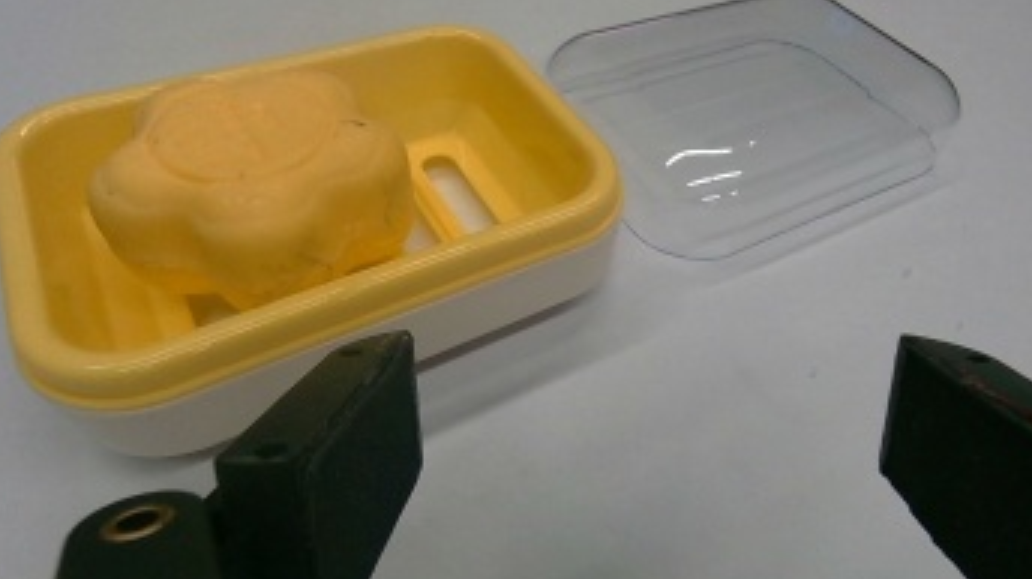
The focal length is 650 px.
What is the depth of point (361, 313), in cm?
13.1
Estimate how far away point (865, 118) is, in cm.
24.7
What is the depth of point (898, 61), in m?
0.276
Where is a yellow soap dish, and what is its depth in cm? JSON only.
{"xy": [583, 214], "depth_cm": 14.9}
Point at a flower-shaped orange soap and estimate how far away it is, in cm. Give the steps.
Pixel: (250, 181)
Edge pixels: (106, 236), (394, 132)
Size in pixels = √((394 − 106)² + (236 − 132)²) = 306 px
True size ≈ 6.2 cm
Depth = focal length × true size / size in pixels = 650 × 6.2 / 306 = 13.2 cm
